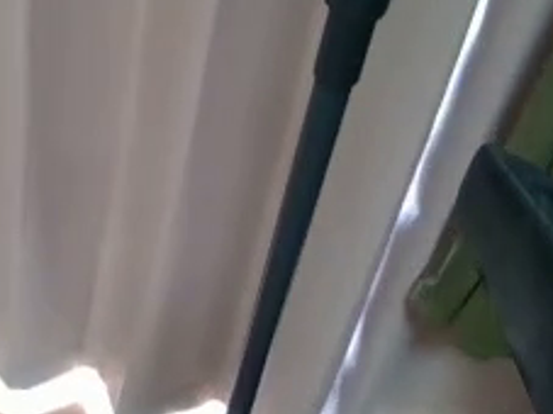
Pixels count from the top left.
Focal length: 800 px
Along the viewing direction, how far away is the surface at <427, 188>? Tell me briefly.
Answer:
The surface at <427, 188> appears at a camera distance of 77.3 cm.
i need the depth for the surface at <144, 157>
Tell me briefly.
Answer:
Looking through the camera, the surface at <144, 157> is about 76.7 cm away.
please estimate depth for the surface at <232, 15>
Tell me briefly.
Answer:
The distance between the lens and the surface at <232, 15> is 67.4 cm.
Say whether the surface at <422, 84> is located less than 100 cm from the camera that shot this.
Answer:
Yes
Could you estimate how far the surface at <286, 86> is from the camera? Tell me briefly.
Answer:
The distance from the camera to the surface at <286, 86> is 72.4 cm.
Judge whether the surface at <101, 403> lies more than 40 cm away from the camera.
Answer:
Yes
